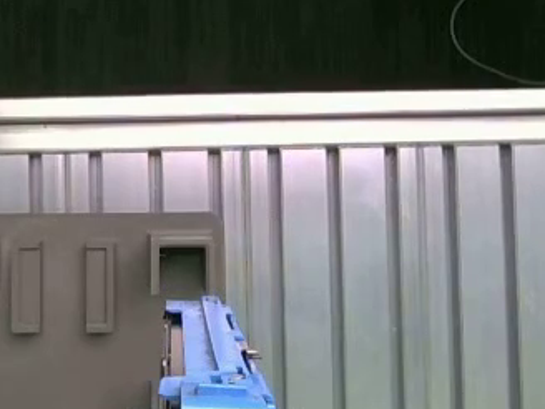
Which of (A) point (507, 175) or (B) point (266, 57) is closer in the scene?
(A) point (507, 175)

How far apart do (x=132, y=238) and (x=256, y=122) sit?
0.11 metres

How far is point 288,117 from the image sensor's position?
0.45 metres

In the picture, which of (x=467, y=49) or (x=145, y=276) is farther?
(x=467, y=49)

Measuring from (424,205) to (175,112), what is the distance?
181 mm

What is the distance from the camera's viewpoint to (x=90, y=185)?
425mm

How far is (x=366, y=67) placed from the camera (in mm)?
1300

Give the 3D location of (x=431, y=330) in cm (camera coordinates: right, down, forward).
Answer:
(10.5, 8.4, 47.0)

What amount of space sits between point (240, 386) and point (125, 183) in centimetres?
30.8

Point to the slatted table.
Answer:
(472, 305)

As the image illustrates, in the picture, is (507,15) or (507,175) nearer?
(507,175)

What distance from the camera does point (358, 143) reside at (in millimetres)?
457

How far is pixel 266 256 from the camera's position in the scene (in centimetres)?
44.8

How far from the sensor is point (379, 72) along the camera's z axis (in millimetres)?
1306

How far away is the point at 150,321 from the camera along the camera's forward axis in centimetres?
42.5

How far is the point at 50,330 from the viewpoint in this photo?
1.352 feet

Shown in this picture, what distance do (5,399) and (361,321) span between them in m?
0.24

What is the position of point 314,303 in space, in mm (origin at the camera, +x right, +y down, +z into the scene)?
(27, 66, 455)
